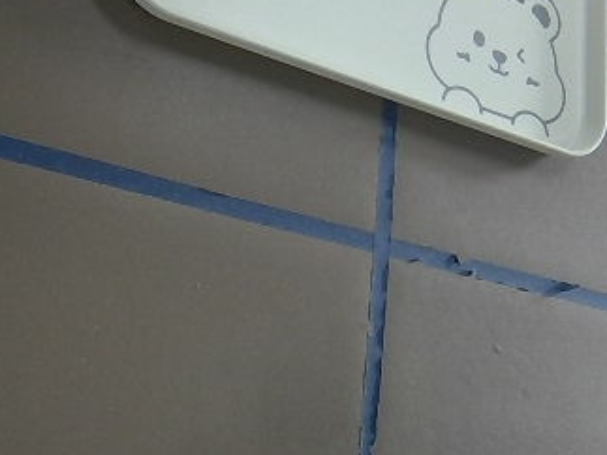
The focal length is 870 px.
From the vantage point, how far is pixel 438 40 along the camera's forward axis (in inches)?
19.61

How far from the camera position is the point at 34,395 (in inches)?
13.50

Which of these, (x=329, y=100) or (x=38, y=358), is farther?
(x=329, y=100)

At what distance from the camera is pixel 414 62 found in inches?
19.12

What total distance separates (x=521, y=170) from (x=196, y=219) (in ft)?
0.688

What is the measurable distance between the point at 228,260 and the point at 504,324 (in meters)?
0.170

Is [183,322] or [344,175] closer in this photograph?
[183,322]

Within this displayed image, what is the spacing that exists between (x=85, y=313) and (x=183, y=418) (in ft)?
0.207

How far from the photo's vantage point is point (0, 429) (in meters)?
0.333

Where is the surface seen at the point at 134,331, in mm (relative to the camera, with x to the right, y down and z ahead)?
(-73, 45, 371)

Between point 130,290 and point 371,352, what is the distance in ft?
0.423

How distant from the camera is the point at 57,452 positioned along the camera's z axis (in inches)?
13.48

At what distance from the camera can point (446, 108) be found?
0.477 meters

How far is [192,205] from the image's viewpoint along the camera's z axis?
1.310ft

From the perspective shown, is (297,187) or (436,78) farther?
(436,78)

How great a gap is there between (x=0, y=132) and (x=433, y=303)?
23.2 cm

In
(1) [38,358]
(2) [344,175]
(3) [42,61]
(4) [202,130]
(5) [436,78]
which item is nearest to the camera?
(1) [38,358]

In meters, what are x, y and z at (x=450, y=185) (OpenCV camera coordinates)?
(0.079, -0.022, 0.484)

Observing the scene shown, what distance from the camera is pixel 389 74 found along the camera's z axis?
0.474 m

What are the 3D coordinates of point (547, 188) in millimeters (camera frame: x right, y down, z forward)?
(141, -22, 524)

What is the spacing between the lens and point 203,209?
1.318 ft

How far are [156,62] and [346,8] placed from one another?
115 millimetres

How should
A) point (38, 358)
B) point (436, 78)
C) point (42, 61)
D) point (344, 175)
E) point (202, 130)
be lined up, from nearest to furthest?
point (38, 358), point (42, 61), point (202, 130), point (344, 175), point (436, 78)
